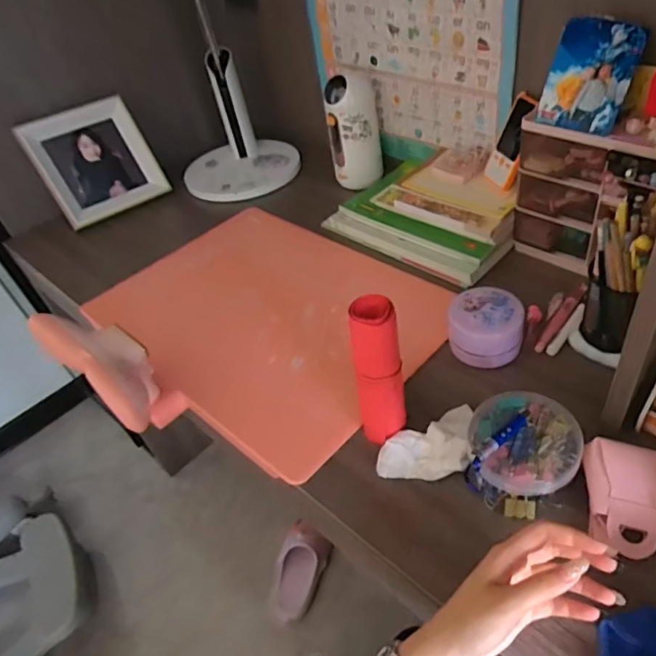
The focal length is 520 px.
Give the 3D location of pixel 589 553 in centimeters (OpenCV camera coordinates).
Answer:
(19.3, 16.6, 36.2)

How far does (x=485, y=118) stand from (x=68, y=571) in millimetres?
1383

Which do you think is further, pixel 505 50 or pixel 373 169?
pixel 373 169

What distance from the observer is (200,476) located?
1475 millimetres

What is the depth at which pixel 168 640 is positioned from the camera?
124.7cm

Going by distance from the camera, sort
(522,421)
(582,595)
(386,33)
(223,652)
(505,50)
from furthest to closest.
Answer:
(223,652) → (386,33) → (505,50) → (522,421) → (582,595)

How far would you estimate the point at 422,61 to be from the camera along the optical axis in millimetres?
772

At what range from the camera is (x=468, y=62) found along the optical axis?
718 millimetres

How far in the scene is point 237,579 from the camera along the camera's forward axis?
1259mm

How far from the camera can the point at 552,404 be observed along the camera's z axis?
18.08 inches

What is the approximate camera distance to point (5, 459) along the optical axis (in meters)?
1.709

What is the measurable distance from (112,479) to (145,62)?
109.7 centimetres

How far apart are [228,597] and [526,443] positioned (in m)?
1.051

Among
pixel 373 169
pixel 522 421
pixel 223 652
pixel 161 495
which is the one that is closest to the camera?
pixel 522 421

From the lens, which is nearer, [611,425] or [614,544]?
[614,544]

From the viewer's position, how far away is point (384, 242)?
779mm

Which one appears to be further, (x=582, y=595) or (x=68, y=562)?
(x=68, y=562)

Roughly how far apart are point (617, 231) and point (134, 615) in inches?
55.03

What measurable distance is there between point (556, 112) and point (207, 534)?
125.7cm

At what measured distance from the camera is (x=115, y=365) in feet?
1.848

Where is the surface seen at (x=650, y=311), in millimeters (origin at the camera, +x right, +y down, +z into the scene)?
(241, -12, 361)

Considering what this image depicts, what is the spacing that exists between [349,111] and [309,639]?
1049mm

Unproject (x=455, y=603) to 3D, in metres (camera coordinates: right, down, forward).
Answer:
(0.094, 0.199, 0.368)
